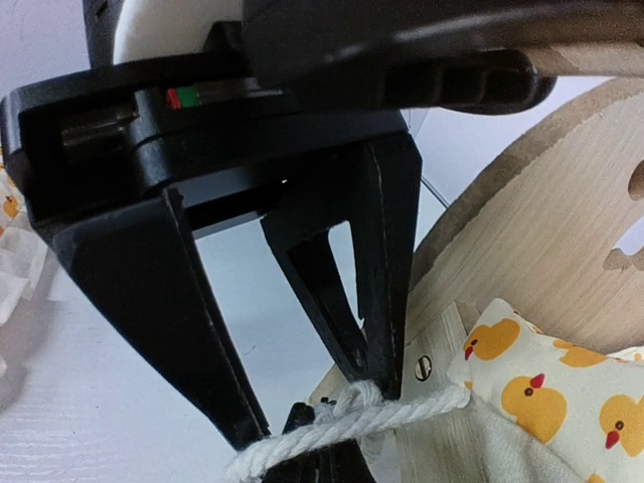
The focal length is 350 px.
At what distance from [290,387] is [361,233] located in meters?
0.150

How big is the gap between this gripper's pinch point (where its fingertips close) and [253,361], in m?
0.123

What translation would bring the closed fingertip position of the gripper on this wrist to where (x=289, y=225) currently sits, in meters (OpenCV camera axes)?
(-0.009, -0.057, 0.020)

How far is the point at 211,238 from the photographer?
0.277m

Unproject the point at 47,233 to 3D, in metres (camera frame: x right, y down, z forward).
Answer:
(-0.044, -0.001, 0.045)

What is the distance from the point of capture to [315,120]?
0.235 ft

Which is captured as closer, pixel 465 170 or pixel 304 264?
pixel 304 264

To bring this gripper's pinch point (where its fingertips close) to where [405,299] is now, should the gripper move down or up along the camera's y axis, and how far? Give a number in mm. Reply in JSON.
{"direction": "up", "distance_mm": 36}

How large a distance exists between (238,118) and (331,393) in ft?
0.464

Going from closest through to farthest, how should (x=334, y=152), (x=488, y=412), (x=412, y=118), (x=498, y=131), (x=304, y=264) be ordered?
(x=488, y=412)
(x=334, y=152)
(x=304, y=264)
(x=498, y=131)
(x=412, y=118)

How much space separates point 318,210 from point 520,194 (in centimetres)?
6.0

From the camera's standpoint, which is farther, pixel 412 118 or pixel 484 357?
pixel 412 118

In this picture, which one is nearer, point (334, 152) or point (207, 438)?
point (334, 152)

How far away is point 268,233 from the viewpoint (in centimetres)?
12.9

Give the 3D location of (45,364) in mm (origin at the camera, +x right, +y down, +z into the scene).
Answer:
(-157, 71, 150)

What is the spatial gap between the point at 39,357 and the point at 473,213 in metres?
0.228

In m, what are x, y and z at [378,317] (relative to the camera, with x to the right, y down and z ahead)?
(0.016, 0.019, 0.087)

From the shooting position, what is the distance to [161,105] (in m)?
0.054

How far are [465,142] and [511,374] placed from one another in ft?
1.722

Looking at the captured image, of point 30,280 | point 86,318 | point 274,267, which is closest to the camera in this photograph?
point 30,280

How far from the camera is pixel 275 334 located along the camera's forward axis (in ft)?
0.749

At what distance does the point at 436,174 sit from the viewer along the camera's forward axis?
1.862 ft

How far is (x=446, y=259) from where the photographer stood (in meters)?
0.101

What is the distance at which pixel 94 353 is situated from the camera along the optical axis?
0.557 ft

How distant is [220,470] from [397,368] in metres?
0.124

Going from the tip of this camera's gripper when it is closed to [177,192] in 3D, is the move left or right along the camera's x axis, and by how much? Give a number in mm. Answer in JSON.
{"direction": "left", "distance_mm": 23}

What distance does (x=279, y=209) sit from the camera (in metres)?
0.118
